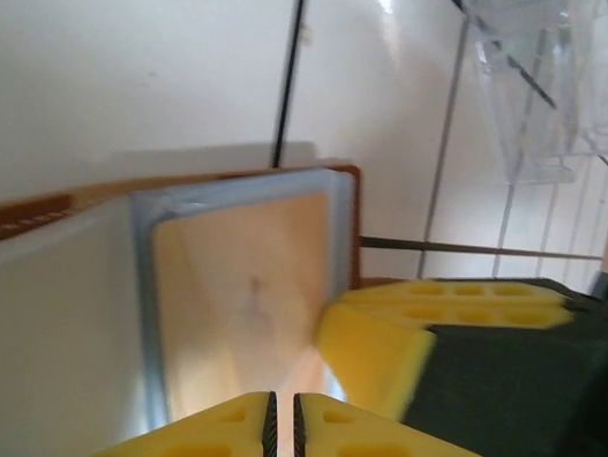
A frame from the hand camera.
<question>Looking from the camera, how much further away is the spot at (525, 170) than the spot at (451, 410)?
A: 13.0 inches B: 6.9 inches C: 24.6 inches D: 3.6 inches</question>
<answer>B</answer>
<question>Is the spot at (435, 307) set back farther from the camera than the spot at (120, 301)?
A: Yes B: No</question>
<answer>A</answer>
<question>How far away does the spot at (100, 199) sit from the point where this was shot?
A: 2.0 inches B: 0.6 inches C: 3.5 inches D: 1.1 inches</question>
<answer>C</answer>
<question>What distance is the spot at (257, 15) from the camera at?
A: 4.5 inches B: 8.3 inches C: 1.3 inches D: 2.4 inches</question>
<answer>A</answer>
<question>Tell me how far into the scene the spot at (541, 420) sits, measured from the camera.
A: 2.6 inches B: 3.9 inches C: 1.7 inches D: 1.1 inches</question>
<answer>B</answer>
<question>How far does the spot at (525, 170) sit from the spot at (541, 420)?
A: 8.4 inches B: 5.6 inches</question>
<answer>A</answer>
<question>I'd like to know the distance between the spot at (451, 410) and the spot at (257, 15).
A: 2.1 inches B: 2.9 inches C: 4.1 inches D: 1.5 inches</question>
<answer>C</answer>
